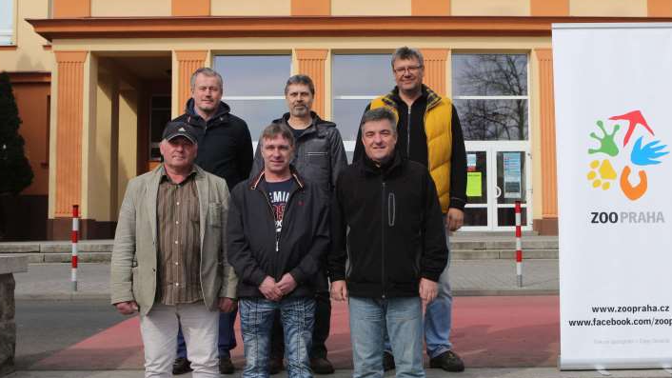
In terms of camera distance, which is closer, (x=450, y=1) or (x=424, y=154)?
(x=424, y=154)

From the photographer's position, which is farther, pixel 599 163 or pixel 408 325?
pixel 599 163

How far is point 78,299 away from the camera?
996 centimetres

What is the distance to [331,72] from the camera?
19.7m

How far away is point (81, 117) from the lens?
19921mm

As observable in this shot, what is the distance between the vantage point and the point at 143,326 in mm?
3798

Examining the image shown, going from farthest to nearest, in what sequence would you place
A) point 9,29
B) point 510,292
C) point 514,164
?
point 9,29
point 514,164
point 510,292

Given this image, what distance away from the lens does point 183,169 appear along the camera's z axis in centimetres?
393

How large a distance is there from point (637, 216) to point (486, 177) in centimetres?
1529

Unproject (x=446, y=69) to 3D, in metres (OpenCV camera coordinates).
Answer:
(3.18, -3.40, 19.18)

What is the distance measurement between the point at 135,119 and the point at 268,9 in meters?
6.88

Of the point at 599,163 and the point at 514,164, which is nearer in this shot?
the point at 599,163

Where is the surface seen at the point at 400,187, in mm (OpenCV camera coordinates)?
(352, -10, 3657)

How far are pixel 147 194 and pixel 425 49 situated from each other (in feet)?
53.4

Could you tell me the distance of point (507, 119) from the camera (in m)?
19.7

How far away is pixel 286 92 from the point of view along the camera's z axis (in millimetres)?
4655

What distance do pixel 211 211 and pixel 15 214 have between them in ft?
67.1

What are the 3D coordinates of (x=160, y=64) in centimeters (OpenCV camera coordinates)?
(-550, -392, 2181)

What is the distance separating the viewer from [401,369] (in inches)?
142

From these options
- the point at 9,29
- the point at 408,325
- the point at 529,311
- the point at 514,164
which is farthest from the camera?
the point at 9,29

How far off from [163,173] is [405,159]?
139 cm

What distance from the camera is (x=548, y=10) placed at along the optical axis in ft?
63.9

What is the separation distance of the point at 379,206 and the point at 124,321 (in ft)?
15.7
